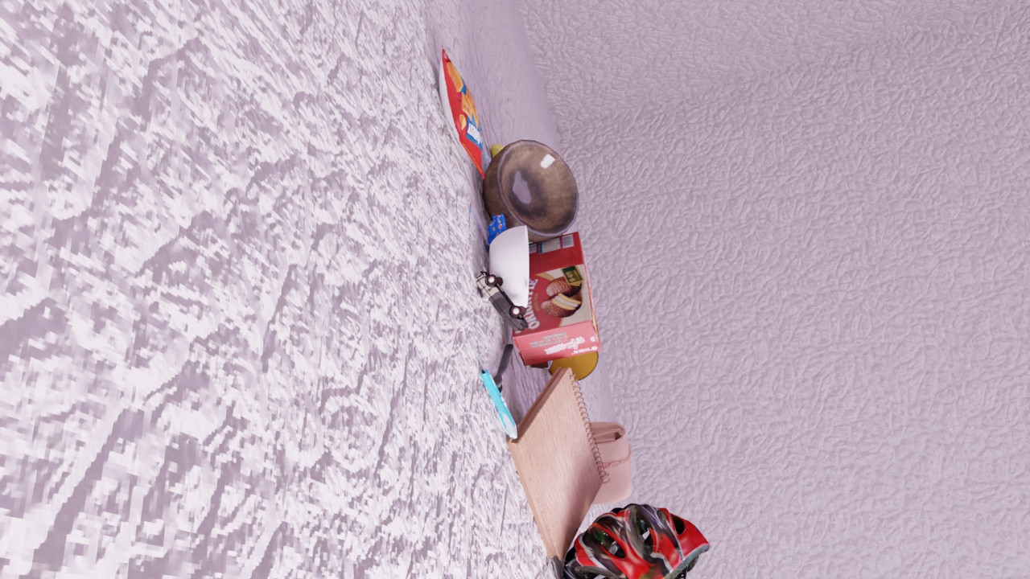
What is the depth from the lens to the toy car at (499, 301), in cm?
95.7
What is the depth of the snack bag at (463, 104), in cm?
102.6
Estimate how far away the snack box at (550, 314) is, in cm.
110.2
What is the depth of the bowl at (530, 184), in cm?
116.1
